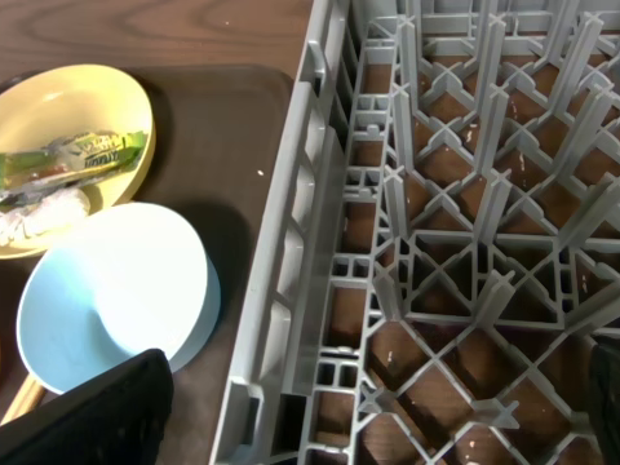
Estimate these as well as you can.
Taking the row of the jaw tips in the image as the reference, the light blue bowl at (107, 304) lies above it.
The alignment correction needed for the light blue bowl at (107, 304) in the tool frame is 18 centimetres left and 10 centimetres down.
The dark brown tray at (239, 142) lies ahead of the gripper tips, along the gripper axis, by 27 centimetres.
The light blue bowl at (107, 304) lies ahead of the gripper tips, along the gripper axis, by 17 centimetres.
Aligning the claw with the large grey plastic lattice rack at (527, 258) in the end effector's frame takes 10 centimetres right and 6 centimetres down.
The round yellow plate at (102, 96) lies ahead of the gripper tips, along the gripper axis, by 31 centimetres.
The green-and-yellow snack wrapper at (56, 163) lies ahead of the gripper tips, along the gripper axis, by 25 centimetres.
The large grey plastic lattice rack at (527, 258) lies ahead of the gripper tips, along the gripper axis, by 17 centimetres.
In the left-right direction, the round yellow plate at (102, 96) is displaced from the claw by 24 centimetres left.
